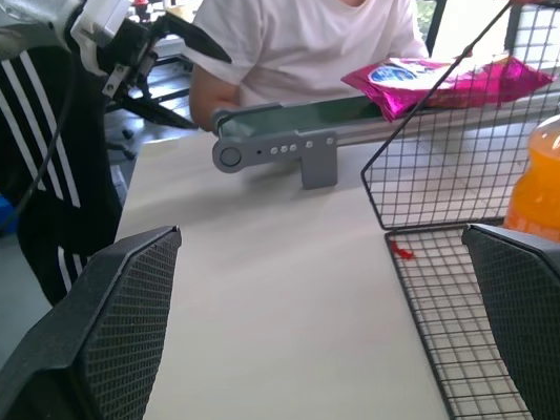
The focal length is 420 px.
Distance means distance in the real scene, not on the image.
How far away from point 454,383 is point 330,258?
152 mm

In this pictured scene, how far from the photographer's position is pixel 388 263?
37.3cm

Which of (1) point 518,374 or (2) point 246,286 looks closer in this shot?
(1) point 518,374

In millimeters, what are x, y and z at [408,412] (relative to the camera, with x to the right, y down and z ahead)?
(81, 127, 256)

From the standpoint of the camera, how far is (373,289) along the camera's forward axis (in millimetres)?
348

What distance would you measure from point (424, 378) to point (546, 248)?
0.232 m

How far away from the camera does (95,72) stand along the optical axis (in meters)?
0.407

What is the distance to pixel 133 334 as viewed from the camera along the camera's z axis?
0.233ft

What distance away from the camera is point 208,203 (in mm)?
490

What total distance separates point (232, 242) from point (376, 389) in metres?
0.208

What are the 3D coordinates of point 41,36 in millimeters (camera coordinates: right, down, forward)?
(-234, -171, 405)

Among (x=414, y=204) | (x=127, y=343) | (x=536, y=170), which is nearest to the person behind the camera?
(x=127, y=343)

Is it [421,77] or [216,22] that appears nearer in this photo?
[421,77]

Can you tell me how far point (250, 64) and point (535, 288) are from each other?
0.774 m

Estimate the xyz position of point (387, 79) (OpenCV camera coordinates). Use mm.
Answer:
(121, -148, 465)

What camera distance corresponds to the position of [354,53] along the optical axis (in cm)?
84.4

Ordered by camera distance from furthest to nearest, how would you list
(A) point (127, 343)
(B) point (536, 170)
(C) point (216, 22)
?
1. (C) point (216, 22)
2. (B) point (536, 170)
3. (A) point (127, 343)

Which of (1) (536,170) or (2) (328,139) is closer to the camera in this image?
(1) (536,170)

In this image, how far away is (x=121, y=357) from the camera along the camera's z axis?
66mm

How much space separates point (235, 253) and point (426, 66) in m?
0.323

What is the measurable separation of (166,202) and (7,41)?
0.739 feet

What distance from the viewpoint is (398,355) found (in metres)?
0.292

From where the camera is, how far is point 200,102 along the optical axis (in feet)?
2.578
